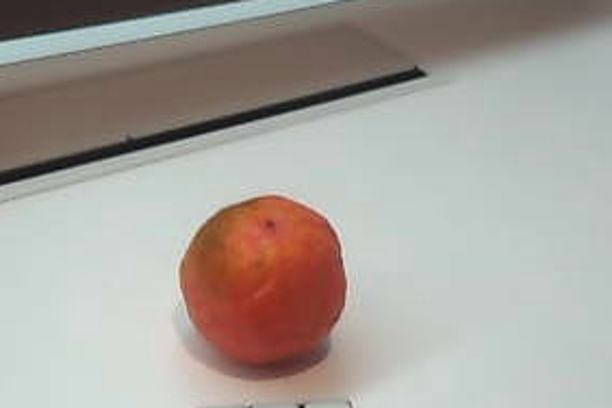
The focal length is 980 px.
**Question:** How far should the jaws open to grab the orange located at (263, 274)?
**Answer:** Close to 7.1 centimetres.

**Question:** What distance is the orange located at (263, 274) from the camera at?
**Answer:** About 40.4 centimetres.

